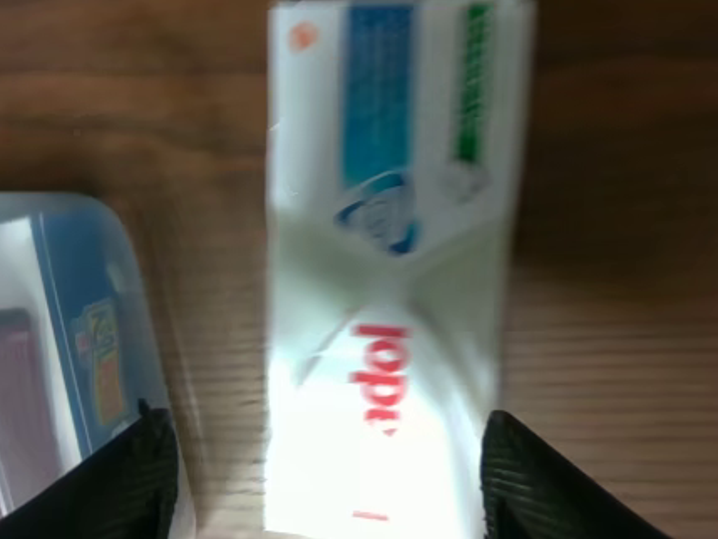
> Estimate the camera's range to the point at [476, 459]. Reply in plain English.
The camera is separated from the point at [476, 459] by 124 mm.
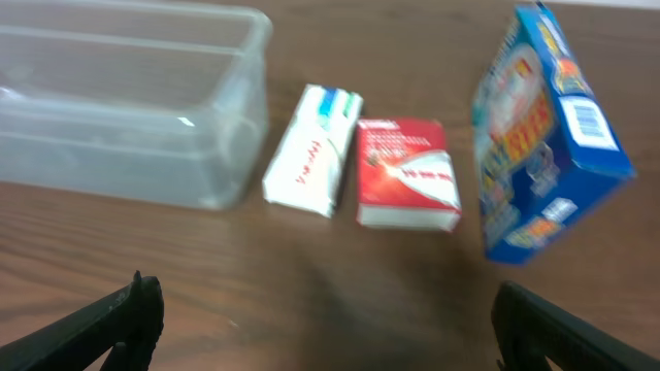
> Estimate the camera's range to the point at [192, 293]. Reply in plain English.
The camera is separated from the point at [192, 293] by 216 mm.
